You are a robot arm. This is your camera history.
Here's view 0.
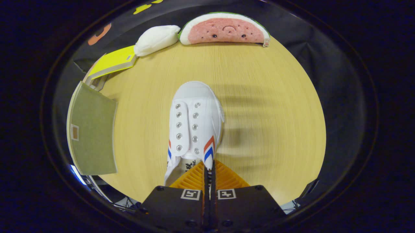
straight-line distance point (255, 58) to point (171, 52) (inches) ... 11.2
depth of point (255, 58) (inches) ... 9.9
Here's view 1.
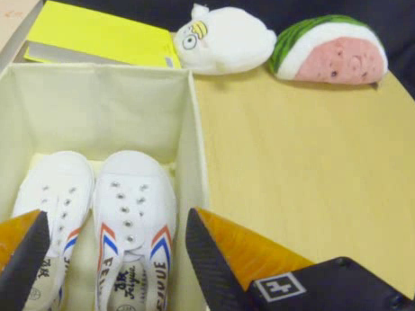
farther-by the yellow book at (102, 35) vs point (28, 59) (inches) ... 3.2
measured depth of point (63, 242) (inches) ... 8.9
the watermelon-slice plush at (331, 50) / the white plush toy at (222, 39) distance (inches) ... 9.0
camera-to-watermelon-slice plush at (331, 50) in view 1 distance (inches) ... 19.4
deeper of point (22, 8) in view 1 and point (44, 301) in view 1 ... point (22, 8) in view 1
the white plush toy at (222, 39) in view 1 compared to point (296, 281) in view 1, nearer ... point (296, 281) in view 1
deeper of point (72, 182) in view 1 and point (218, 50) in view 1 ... point (218, 50) in view 1
